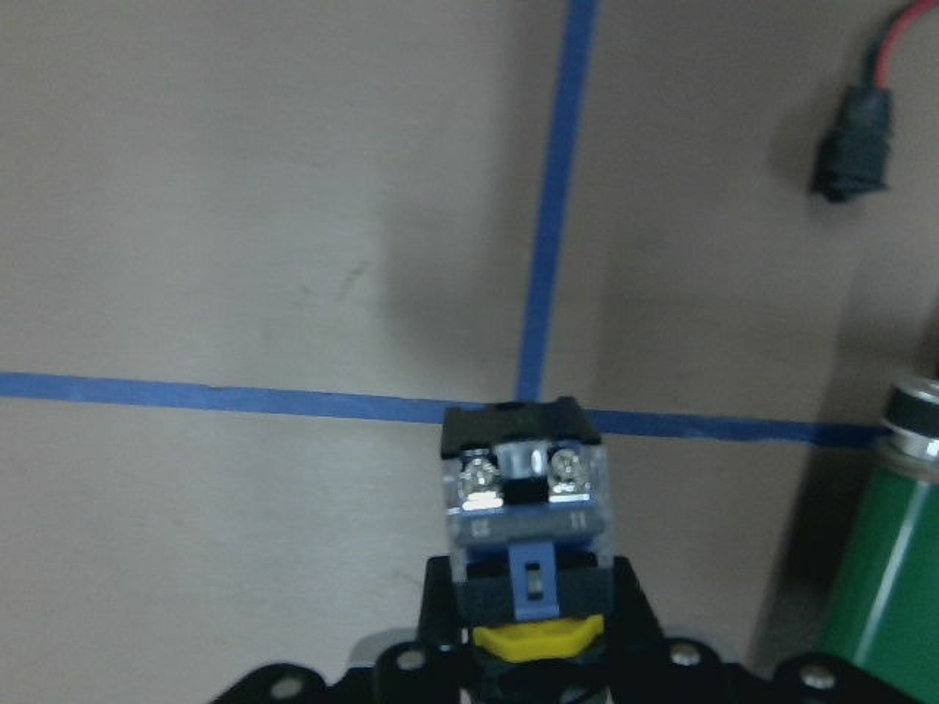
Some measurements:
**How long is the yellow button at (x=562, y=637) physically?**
Around 0.023 meters

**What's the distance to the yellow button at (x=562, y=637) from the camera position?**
Around 0.126 meters

